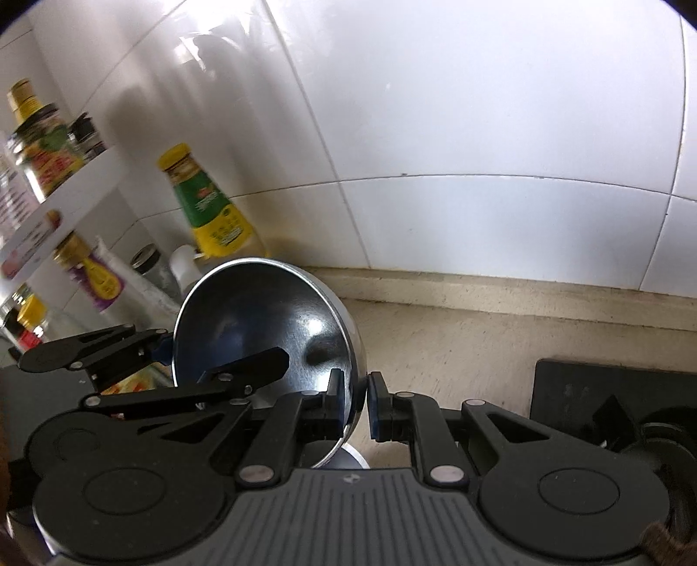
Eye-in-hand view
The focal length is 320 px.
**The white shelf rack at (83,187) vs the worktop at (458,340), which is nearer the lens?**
the white shelf rack

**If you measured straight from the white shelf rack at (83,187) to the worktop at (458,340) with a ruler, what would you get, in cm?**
41.1 centimeters

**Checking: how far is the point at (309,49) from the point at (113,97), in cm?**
31.0 centimeters

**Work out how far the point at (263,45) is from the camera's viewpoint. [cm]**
20.8 centimeters

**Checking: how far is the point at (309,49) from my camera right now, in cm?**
20.5 centimeters

